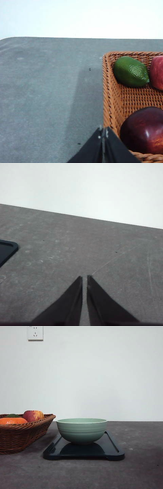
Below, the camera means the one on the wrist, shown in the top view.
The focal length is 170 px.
Can you estimate how wide the green avocado at (130, 71) actually is, in centimetres? Round it. Spell it out.
=> six centimetres
What would a ruler say the green avocado at (130, 71) is, lengthwise, in centimetres? Round it. Spell it out.
=> eight centimetres
depth from camera for the dark red apple at (149, 130)
Answer in centimetres. Round it. Spell it out.
=> twenty centimetres
What's the distance from my viewpoint to the green avocado at (130, 71), in centimetres? Round it. Spell it out.
=> thirty-five centimetres
